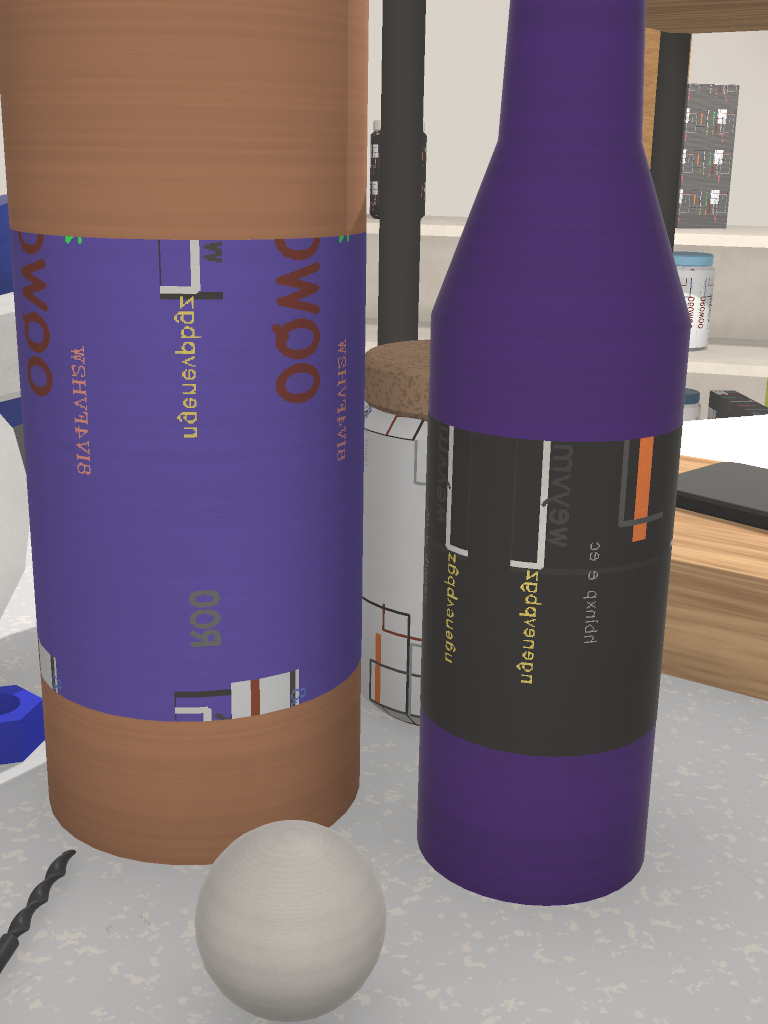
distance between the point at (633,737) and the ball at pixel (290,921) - 9.8 centimetres
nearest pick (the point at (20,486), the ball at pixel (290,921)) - the ball at pixel (290,921)
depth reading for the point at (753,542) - 51.5 centimetres
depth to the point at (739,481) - 58.0 centimetres
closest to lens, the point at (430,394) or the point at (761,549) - the point at (430,394)
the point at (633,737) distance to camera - 28.8 centimetres
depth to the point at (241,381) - 27.5 centimetres
